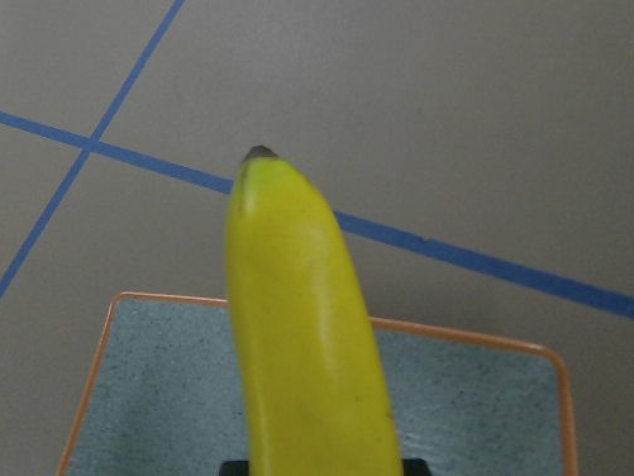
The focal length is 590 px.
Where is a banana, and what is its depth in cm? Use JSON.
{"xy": [320, 419], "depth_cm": 13.2}
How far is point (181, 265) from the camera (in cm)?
37.1
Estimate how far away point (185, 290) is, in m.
0.361
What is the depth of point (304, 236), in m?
0.154
